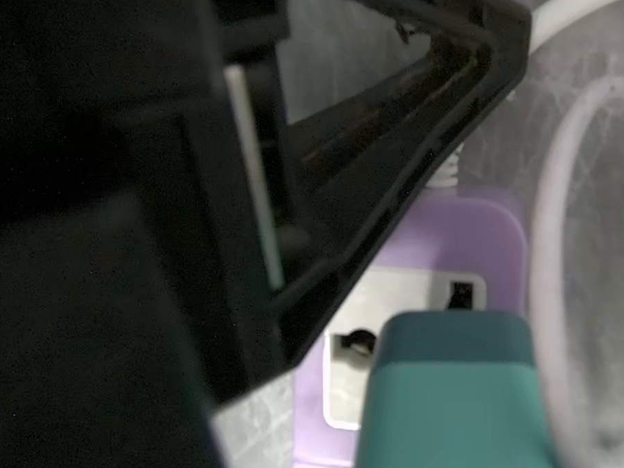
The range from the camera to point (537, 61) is 8cm.
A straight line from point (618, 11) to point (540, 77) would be 2cm long.
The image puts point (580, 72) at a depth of 8cm.
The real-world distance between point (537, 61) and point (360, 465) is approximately 8cm.
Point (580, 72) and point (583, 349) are 6cm apart.
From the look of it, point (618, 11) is 8cm from the camera.
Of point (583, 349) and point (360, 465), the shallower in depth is point (360, 465).
